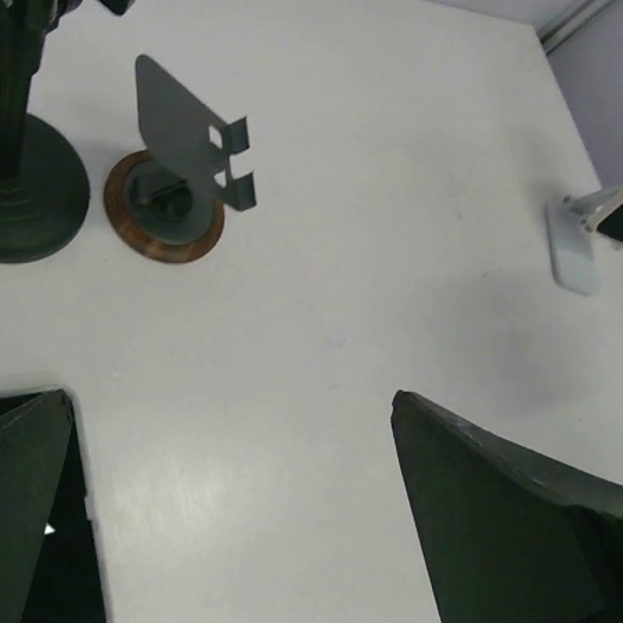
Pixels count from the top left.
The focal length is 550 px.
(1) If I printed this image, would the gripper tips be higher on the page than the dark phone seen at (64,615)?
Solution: yes
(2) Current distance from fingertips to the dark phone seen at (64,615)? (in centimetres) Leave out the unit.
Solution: 22.3
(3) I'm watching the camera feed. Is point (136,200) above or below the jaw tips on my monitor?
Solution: above
